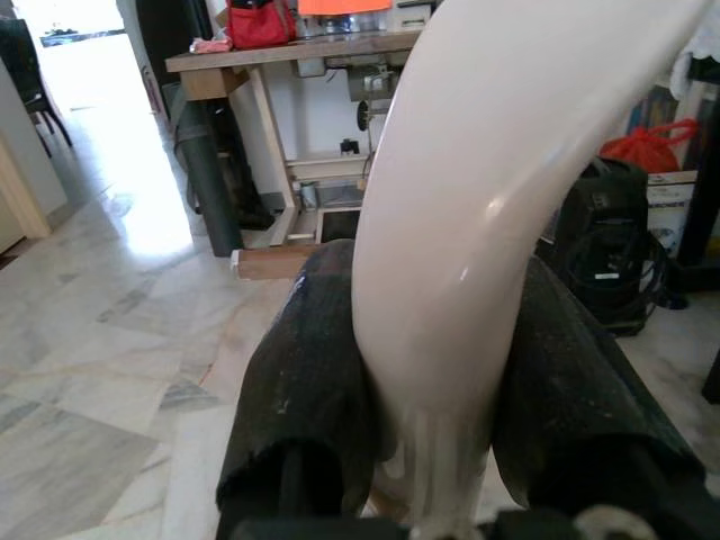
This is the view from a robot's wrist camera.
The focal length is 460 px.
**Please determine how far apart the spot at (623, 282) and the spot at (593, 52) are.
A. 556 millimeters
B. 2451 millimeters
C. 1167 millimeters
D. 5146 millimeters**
C.

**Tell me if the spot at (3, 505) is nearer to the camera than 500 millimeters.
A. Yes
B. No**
B.

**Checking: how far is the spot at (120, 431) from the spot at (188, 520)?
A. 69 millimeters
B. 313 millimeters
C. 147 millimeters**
B.

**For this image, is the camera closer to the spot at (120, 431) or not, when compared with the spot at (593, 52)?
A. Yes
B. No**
B.

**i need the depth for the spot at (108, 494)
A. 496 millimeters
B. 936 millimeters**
B.

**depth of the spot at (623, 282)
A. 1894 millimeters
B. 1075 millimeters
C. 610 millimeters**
B.

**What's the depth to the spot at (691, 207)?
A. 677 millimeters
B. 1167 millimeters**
B.

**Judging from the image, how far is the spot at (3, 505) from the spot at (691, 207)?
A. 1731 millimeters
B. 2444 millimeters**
A.

